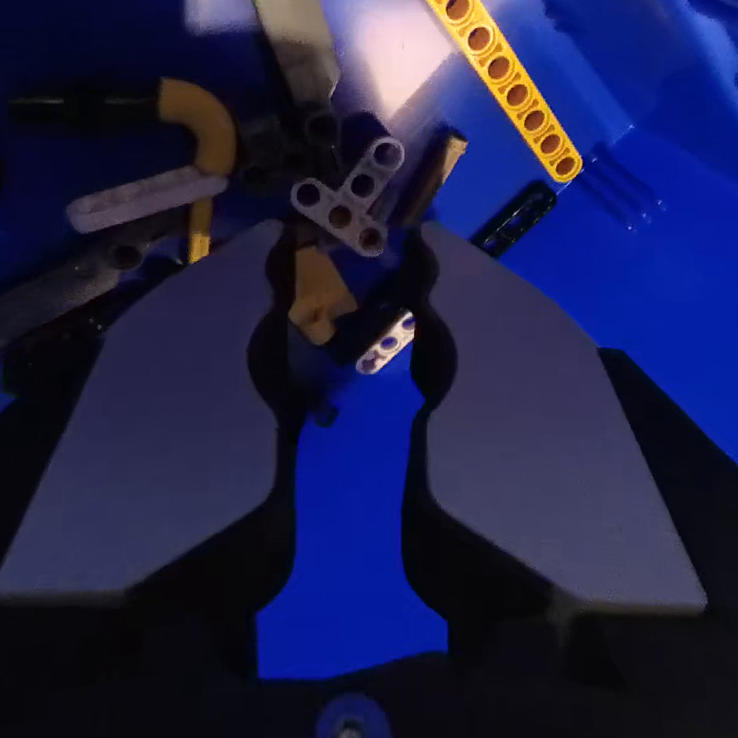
Input: Which of the spot at pixel <667, 635> and the spot at pixel <8, 146> is the camera farther from?
A) the spot at pixel <667, 635>
B) the spot at pixel <8, 146>
Output: B
Input: Camera-to-spot at pixel <681, 684> range?
A) 4.3 inches
B) 2.5 inches
Output: B
Input: Give the depth of the spot at pixel <159, 195> relative to the camera.
A) 4.9 inches
B) 9.3 inches
C) 34.3 inches
D) 17.9 inches
Output: A
Input: how about the spot at pixel <603, 323>, is it farther than 2.4 inches from the camera
A) Yes
B) No
Output: A
